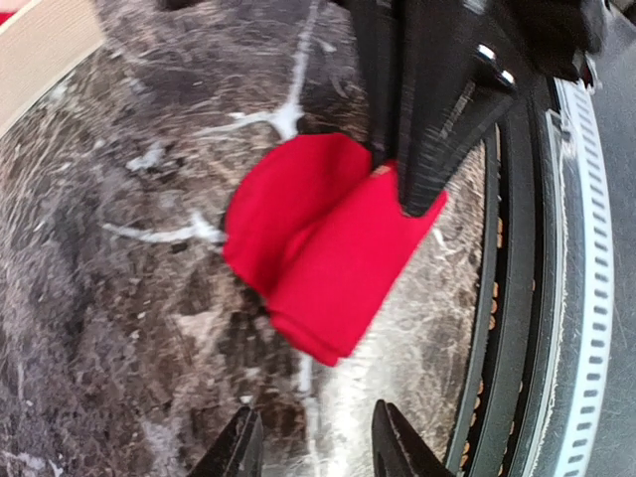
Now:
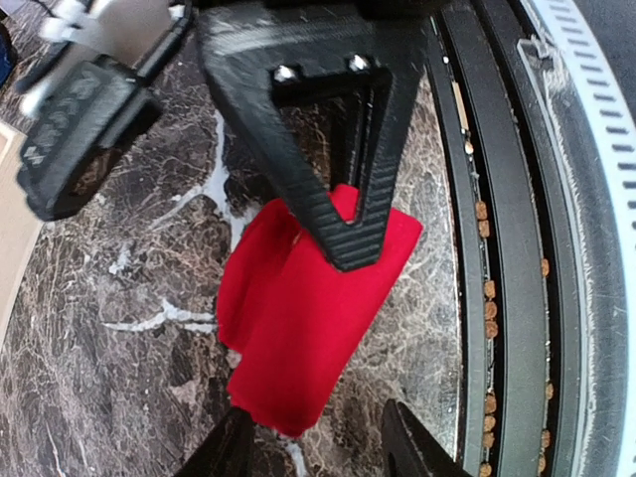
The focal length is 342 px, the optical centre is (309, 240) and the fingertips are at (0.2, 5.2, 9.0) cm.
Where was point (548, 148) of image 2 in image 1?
[552, 197]
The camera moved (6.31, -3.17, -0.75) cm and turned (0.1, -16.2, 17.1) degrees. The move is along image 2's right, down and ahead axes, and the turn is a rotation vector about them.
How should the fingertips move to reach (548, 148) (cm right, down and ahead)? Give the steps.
Same point in image 1: (552, 197)
Lens distortion: too large to triangulate
Depth by eye ~ 13.7 cm
Right of the camera ~ 11.8 cm
Down from the camera ~ -4.5 cm
From the fingertips = (right, down, depth) - fingertips = (11.8, -4.5, 13.7) - (0.2, 5.2, 9.0) = (11.6, -9.7, 4.7) cm
Would closing now pinch that exact spot? no
